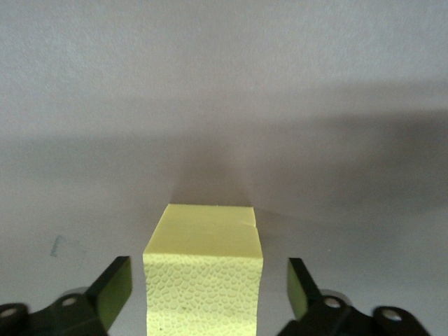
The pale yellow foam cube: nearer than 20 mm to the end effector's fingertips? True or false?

False.

